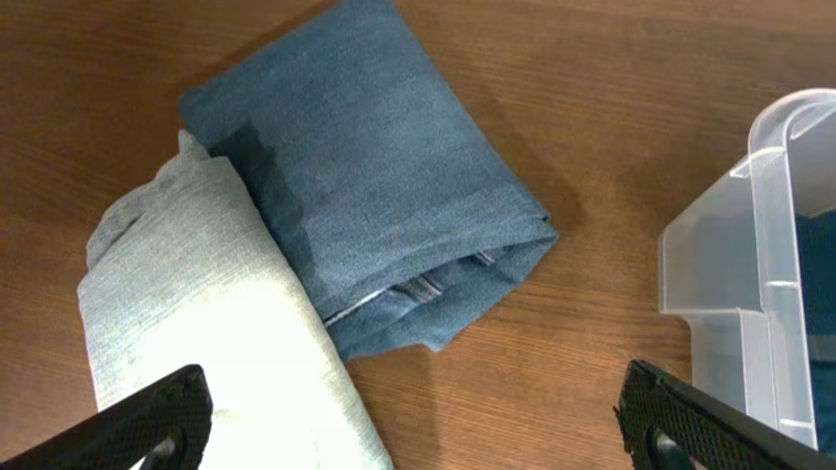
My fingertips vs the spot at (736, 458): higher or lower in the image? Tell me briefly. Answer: The fingertips are higher in the image.
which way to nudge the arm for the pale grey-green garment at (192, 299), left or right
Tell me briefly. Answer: For the pale grey-green garment at (192, 299), it's left.
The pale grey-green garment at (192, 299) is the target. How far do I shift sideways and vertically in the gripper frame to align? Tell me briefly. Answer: The gripper should go 13.3cm left and 7.1cm down.
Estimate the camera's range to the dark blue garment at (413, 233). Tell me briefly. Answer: About 25.9cm.
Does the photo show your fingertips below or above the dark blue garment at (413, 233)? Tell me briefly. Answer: In the photo, the fingertips are below the dark blue garment at (413, 233).
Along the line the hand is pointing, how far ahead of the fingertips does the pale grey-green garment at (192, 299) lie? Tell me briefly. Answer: Looks like 13.6cm.
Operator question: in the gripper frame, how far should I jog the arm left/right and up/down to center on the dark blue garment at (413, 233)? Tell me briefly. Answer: Move the gripper 0.3cm left and 4.0cm down.
